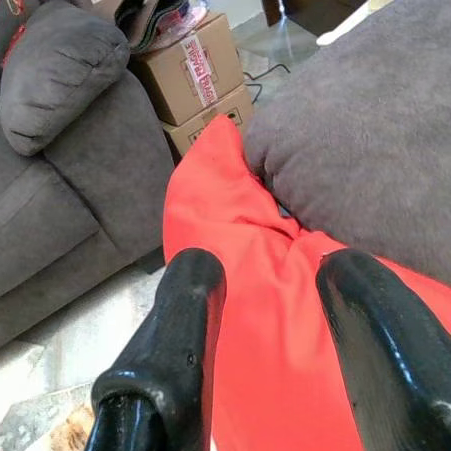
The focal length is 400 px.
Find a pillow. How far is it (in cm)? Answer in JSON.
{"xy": [72, 54], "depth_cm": 64.0}
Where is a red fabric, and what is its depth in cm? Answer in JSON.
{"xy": [283, 419], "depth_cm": 24.0}
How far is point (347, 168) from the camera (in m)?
0.242
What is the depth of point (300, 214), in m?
0.274
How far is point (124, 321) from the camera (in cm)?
92.6
